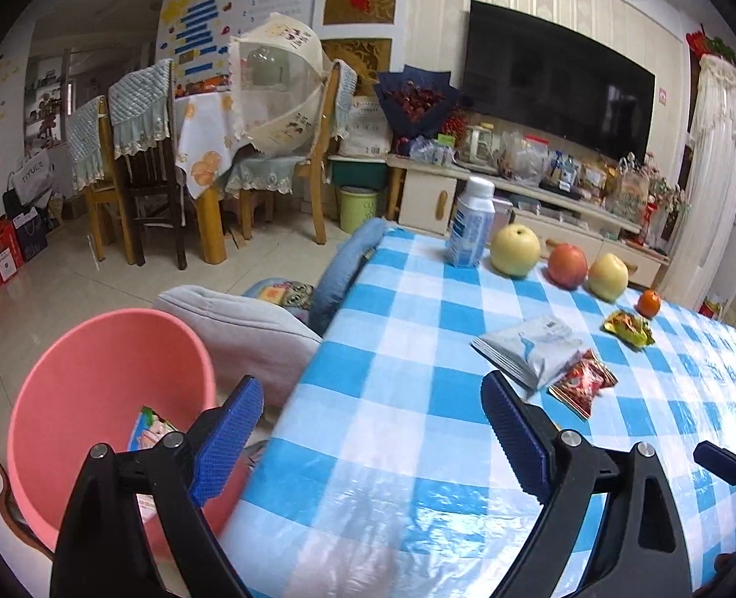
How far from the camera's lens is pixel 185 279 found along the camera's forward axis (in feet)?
3.775

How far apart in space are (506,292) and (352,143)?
51.90 inches

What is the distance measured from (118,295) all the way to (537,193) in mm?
2026

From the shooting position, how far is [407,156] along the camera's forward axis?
1.307 m

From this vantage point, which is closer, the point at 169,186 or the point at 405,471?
the point at 405,471

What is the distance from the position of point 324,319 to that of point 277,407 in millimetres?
133

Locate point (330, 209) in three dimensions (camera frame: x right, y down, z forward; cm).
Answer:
(-22.5, -53.2, 171.3)

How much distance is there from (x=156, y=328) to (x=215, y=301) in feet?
0.300

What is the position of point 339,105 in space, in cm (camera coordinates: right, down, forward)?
(-12.8, -85.7, 112.0)

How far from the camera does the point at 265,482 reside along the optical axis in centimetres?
16.5

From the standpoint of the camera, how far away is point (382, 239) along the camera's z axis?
0.504 m

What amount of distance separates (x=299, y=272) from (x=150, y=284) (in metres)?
0.715

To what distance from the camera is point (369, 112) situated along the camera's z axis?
134.0 cm

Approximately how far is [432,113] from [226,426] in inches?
58.47

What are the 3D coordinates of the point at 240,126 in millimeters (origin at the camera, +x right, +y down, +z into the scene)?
(-490, -659, 930)

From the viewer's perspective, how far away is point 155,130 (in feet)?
2.474

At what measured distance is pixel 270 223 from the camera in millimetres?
1675

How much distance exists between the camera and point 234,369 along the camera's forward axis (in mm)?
312

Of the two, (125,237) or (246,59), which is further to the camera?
(125,237)

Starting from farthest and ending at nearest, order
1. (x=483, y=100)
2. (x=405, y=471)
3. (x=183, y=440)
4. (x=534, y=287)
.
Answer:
(x=483, y=100) → (x=534, y=287) → (x=405, y=471) → (x=183, y=440)

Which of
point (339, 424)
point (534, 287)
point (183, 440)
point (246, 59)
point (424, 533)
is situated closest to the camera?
point (183, 440)

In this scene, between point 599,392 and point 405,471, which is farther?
point 599,392

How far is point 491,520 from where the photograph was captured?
0.148 metres
